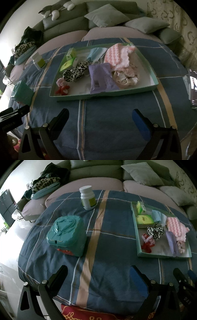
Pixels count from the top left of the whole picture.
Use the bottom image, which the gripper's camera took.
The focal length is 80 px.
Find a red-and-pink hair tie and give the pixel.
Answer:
(147, 243)

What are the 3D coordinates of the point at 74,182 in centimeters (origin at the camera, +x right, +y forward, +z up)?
(-27.0, 60.6, 71.4)

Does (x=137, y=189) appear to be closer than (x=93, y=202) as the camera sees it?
No

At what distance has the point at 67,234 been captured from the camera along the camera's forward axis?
138 mm

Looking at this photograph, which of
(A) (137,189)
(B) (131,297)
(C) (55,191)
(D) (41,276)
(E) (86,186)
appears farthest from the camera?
(C) (55,191)

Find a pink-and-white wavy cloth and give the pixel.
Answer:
(174, 226)

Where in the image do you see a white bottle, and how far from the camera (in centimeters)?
(88, 197), 24.6 centimeters

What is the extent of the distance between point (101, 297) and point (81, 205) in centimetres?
35.9

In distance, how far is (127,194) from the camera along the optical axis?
0.351 meters

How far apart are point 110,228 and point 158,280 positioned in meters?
0.217

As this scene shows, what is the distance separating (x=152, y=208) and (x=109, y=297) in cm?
37.8

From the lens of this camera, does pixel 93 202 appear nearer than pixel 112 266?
No

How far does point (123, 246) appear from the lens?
200mm

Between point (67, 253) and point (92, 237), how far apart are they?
3.30 inches

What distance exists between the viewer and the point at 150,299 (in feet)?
0.133

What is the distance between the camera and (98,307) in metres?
0.126

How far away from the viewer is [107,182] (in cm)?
51.3

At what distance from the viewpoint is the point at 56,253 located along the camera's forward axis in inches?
8.05

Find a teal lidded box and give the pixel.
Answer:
(67, 235)

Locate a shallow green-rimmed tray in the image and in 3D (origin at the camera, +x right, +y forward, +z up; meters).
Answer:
(160, 255), at (0.164, 0.150, -0.028)

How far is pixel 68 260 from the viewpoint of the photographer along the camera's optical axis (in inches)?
7.63

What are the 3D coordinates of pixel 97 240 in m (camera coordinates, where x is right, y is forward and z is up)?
(-0.002, 0.216, 0.013)

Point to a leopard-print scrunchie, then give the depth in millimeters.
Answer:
(155, 232), 168 millimeters
